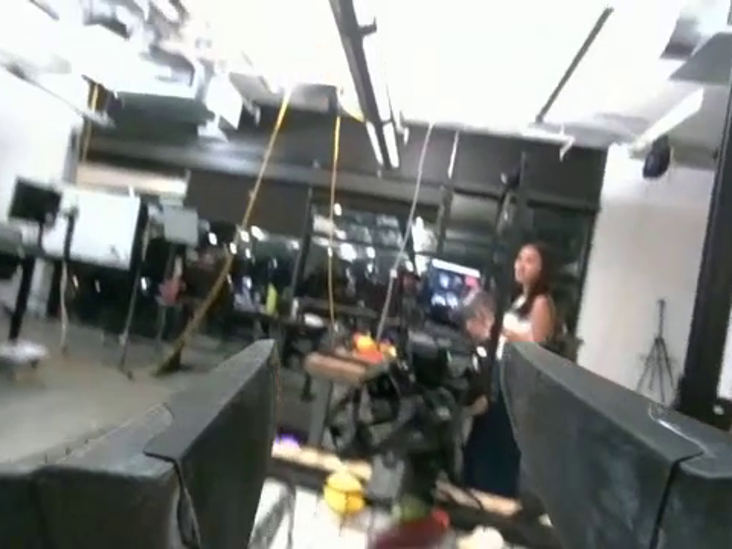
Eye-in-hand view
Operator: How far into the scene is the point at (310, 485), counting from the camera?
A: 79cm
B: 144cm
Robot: A
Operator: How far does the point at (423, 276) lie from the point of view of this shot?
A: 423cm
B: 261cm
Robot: A
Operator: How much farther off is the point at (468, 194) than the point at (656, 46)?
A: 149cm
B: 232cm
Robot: A
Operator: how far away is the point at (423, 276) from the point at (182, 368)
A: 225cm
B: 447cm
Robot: A
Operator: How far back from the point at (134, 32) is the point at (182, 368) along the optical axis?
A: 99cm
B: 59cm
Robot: A
